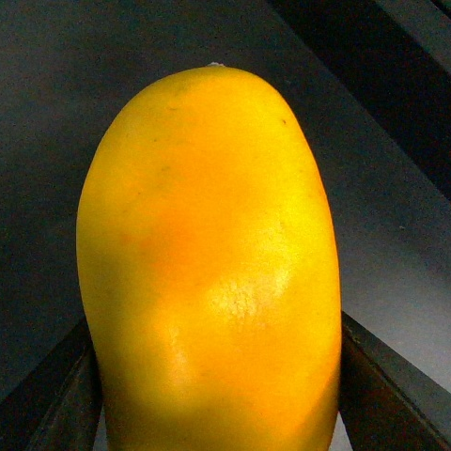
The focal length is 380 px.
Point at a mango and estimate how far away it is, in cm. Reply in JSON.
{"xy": [209, 272], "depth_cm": 6.7}
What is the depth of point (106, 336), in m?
0.07
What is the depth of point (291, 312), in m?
0.07
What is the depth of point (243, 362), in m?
0.07
